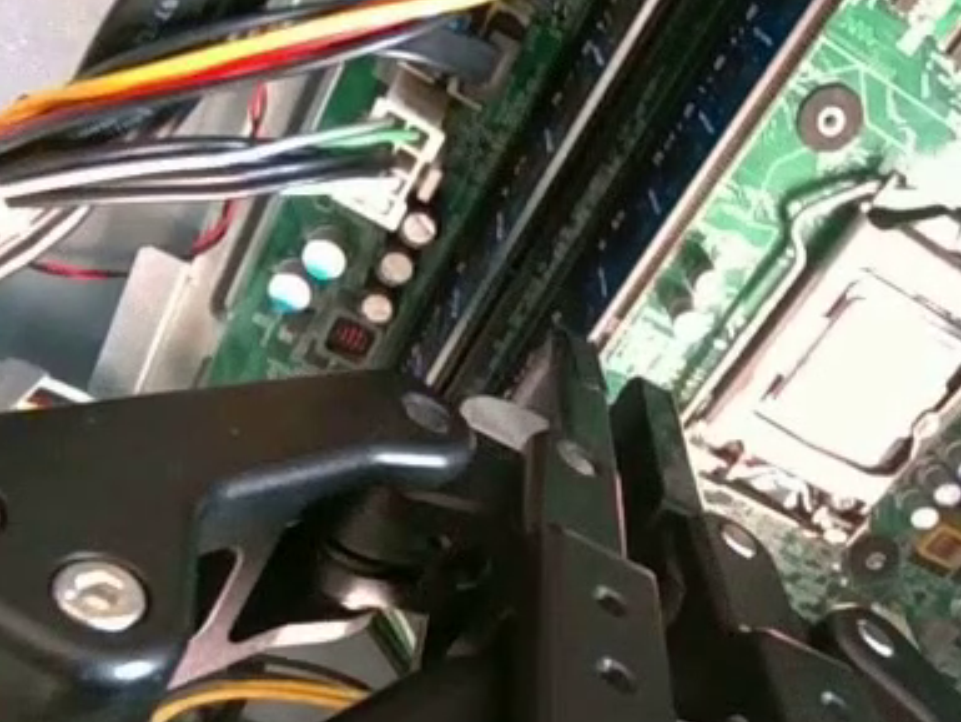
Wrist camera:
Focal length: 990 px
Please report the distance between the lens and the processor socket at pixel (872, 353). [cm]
19.9 centimetres.

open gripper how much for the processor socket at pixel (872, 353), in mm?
58 millimetres.

